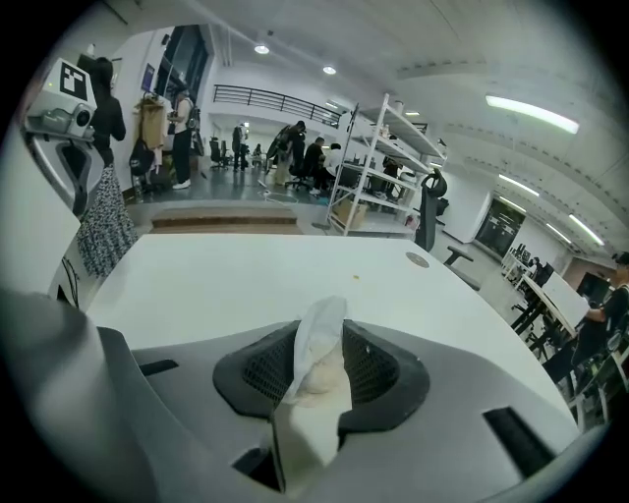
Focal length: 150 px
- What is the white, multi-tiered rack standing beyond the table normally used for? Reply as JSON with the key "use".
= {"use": "storing items on shelves"}
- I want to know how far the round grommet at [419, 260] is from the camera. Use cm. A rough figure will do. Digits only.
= 29
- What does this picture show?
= A fisheye view from a gripper holding a crumpled white tissue-like item over a white table, with people, desks and shelving in a large indoor workspace behind.
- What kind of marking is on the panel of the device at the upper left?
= A black-and-white square fiducial marker
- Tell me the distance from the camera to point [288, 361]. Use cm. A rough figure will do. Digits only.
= 9
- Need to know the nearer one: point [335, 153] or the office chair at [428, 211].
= office chair at [428, 211]
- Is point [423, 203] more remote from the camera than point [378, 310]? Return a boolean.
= True
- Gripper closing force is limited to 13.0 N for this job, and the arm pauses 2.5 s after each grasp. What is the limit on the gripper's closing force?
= 13.0 N
